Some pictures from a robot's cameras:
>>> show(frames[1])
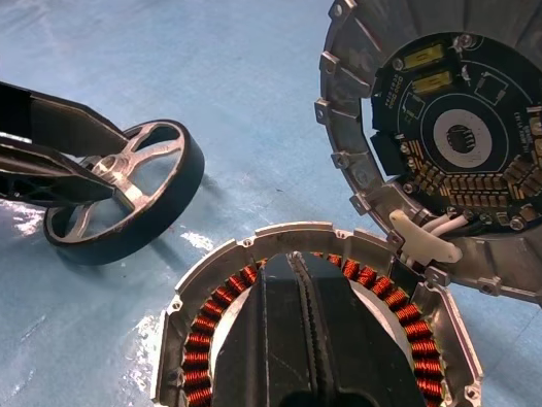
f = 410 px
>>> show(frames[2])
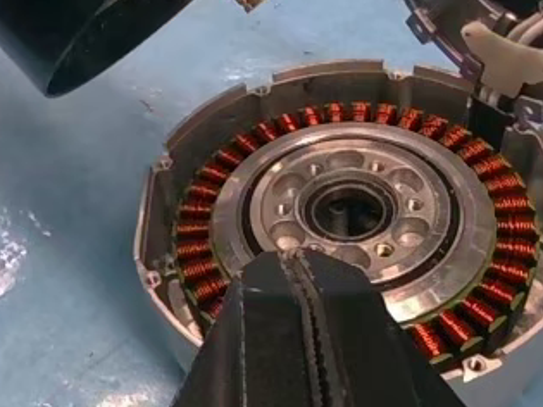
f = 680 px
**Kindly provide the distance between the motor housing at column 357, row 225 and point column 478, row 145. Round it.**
3 centimetres

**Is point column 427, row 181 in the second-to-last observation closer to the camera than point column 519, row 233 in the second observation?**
yes

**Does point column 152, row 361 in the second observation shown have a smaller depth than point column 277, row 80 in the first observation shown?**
yes

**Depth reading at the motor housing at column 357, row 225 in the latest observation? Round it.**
16 centimetres

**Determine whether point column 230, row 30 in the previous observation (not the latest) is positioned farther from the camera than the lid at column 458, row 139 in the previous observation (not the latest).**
yes

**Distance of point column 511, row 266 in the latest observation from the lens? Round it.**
14 centimetres

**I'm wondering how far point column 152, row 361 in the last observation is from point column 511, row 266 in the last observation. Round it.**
8 centimetres

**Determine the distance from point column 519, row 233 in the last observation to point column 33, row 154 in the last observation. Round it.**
15 centimetres

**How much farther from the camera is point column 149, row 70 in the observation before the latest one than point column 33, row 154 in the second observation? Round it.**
10 centimetres

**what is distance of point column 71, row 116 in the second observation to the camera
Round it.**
23 centimetres

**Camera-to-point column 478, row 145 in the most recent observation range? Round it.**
16 centimetres

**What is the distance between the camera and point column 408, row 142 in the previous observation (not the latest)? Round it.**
12 centimetres

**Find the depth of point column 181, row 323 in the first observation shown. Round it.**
13 centimetres

